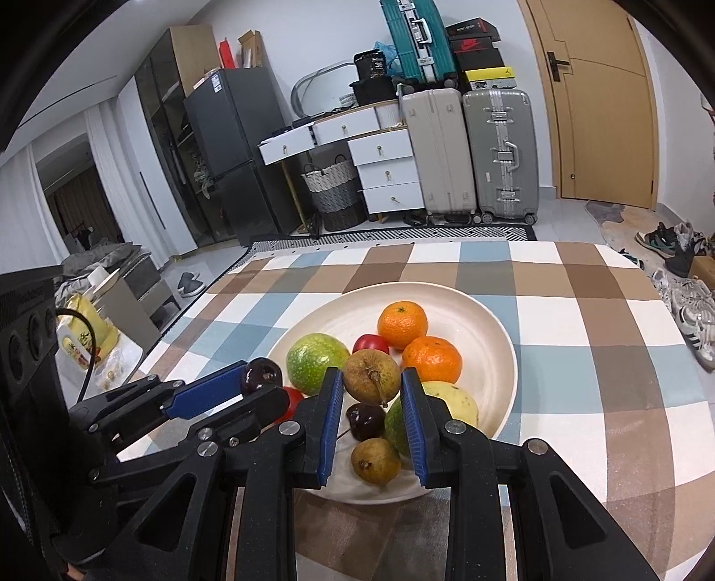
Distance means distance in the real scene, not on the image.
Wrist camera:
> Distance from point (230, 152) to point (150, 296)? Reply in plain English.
Straight line: 1.14 metres.
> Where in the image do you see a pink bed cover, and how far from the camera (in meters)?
No pink bed cover in view, so I can't say.
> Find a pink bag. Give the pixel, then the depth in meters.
This photo doesn't show any pink bag.
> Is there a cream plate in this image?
yep
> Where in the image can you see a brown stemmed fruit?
(371, 376)
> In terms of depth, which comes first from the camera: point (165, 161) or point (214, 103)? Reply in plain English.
Point (214, 103) is closer to the camera.
